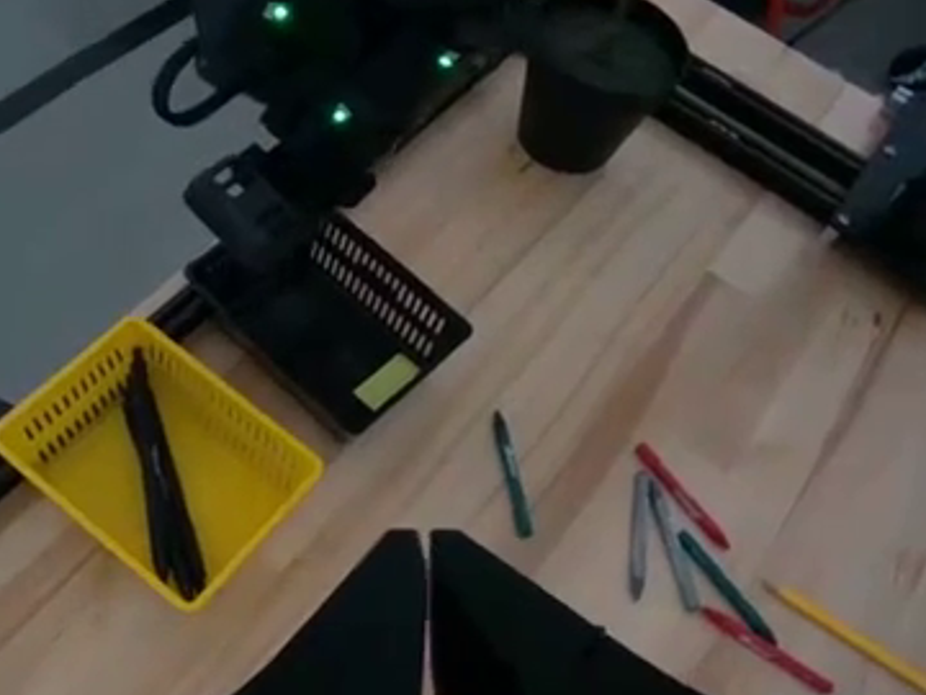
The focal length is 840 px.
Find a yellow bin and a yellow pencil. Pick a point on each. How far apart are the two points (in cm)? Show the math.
Yellow bin: at (248, 472), depth ≈ 51.4 cm
Yellow pencil: at (793, 595), depth ≈ 52.9 cm
Offset across the image ≈ 35.5 cm
Depth offset = 52.9 − 51.4 = 1.5 cm
Total distance = √(offset across the image² + depth offset²) = √(35.5² + 1.5²) = 35.5 cm
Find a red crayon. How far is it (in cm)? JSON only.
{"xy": [644, 451], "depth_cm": 56.2}
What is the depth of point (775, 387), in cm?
60.5
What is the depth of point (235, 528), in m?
0.497
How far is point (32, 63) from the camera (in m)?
1.743
